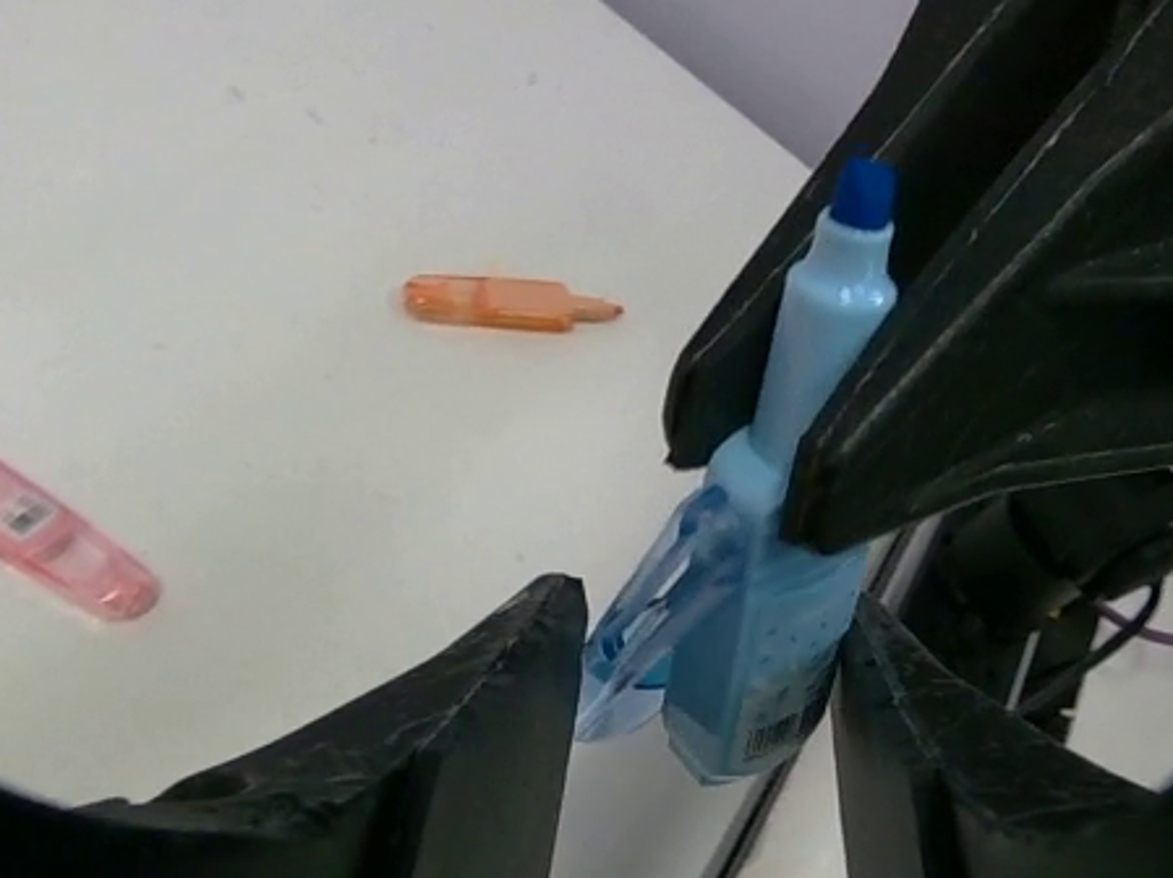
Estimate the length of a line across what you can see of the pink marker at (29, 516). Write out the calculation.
Actual span ≈ 2.6 cm
Edges: (3, 560), (46, 491)
Apparent span = √((46 − 3)² + (560 − 491)²) = 81 px
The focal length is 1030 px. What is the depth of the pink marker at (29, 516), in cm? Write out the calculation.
Distance from the camera = focal length × actual span ÷ apparent span = 1030 × 2.6 ÷ 81 = 33.1 cm
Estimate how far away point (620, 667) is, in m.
0.133
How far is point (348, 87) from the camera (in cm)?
54.6
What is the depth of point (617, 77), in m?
0.668
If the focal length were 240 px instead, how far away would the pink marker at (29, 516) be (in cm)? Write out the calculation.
Distance from the camera = focal length × actual span ÷ apparent span = 240 × 2.6 ÷ 81 = 7.7 cm
